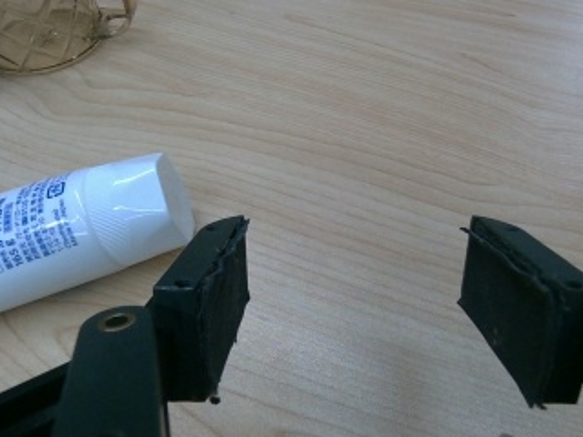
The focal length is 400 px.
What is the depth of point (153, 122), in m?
0.20
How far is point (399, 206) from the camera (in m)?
0.17
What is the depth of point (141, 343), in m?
0.06
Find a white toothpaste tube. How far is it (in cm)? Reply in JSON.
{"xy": [48, 235], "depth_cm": 12.8}
